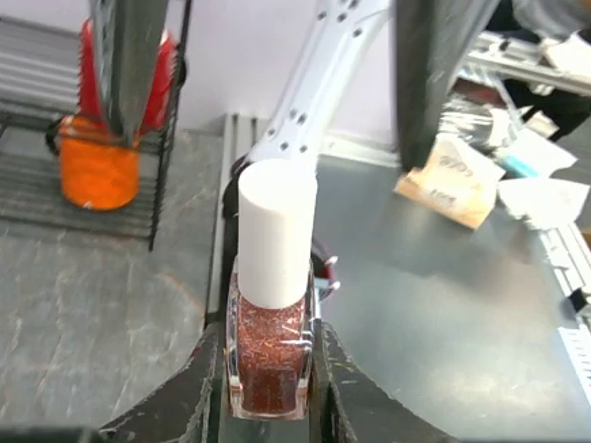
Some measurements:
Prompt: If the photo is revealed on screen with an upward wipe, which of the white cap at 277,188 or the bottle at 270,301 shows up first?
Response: The bottle.

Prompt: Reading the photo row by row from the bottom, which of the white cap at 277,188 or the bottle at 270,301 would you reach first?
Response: The bottle.

